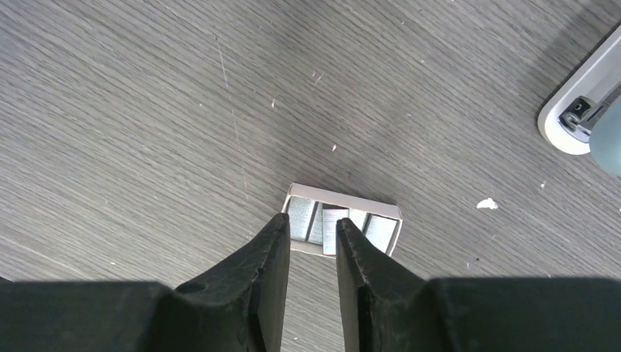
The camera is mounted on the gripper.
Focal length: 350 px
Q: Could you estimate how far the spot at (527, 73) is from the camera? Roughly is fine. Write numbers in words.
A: one hundred forty-nine millimetres
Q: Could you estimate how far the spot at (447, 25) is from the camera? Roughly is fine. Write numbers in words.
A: one hundred forty-three millimetres
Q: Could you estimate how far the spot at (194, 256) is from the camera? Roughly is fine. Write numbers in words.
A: one hundred ninety-four millimetres
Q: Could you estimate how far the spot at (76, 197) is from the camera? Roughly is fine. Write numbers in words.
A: one hundred eighty-three millimetres
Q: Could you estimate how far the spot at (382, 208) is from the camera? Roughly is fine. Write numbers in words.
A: one hundred sixty-nine millimetres
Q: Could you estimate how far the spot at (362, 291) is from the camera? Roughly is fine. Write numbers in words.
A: seventy millimetres
